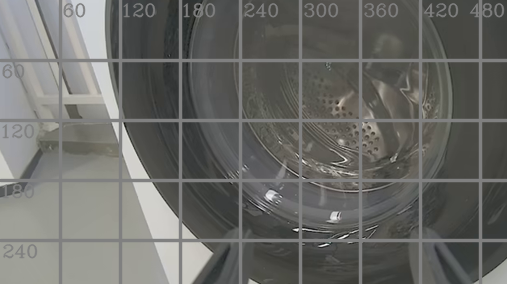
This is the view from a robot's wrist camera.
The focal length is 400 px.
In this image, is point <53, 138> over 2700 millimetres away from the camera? no
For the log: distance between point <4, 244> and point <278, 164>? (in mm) 988 millimetres
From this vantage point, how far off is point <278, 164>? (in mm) 473 millimetres
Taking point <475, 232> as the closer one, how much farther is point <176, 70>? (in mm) 141 millimetres
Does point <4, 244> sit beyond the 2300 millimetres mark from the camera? no
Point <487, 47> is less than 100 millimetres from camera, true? no
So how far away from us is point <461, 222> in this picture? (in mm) 319 millimetres
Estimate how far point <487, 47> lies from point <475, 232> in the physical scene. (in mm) 155 millimetres
